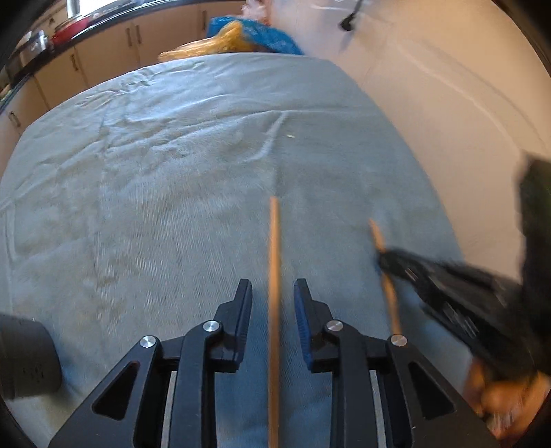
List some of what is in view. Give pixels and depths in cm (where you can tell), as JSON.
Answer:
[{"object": "dark grey round holder", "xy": [24, 358]}, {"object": "pale blue-grey towel", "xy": [172, 172], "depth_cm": 17.0}]

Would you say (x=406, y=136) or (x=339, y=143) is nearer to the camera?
(x=339, y=143)

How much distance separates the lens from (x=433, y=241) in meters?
0.195

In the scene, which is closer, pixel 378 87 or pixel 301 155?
pixel 301 155

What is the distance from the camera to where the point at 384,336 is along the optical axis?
0.147m

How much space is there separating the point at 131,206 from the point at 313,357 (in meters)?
0.174

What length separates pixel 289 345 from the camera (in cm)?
13.5

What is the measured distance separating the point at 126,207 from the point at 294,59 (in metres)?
0.385

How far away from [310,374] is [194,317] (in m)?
0.094

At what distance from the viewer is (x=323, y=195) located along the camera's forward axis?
18.8cm

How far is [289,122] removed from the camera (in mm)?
219

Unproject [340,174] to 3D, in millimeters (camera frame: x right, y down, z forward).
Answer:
(67, -57, 202)

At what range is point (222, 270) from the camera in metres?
0.148

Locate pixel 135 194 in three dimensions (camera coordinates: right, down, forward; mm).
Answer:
(-122, -32, 156)

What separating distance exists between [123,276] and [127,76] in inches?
13.65

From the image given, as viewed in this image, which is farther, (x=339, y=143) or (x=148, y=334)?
(x=339, y=143)

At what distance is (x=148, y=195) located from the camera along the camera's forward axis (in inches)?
6.22

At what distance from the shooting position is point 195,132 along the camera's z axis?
0.629 ft
